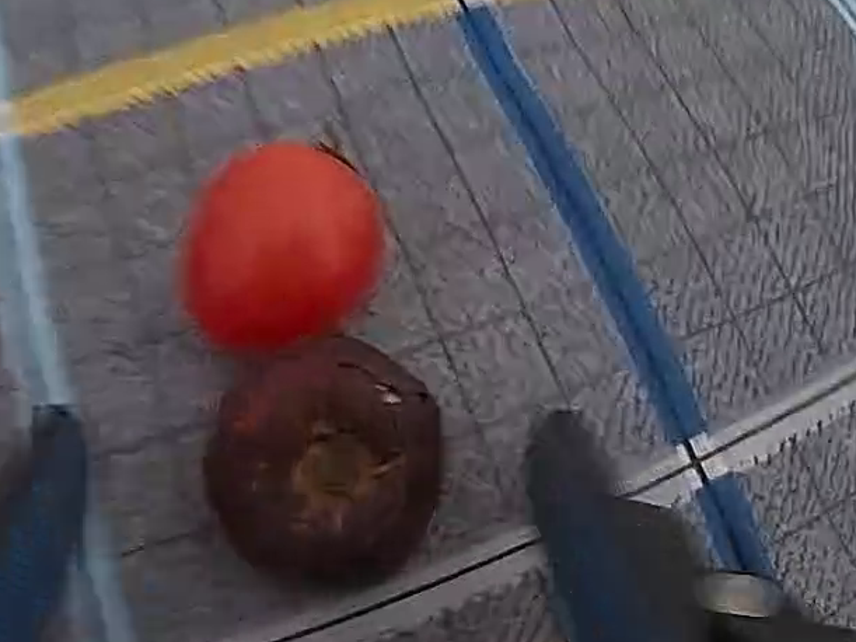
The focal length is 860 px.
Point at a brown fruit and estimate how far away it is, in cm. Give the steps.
Pixel: (322, 461)
Opposite edges: (203, 484), (446, 444)
Size in pixels = sqrt((446 - 203)^2 + (484 - 444)^2) = 246 px
Actual size ≈ 3.5 cm
Distance = focal length * actual size / size in pixels = 860 * 3.5 / 246 = 12.2 cm
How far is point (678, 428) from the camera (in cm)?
13.7
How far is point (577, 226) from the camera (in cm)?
15.7
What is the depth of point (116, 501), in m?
0.13
